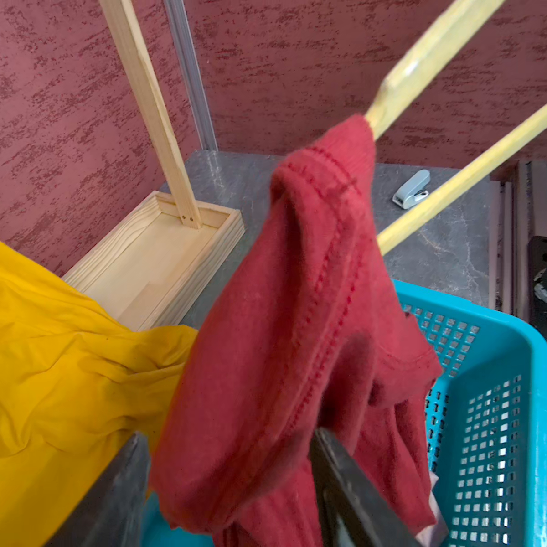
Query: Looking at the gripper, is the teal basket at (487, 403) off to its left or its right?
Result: Looks like right.
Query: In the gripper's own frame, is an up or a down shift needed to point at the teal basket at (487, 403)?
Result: The gripper should go down.
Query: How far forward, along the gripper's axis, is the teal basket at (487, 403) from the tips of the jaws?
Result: 161 millimetres forward.
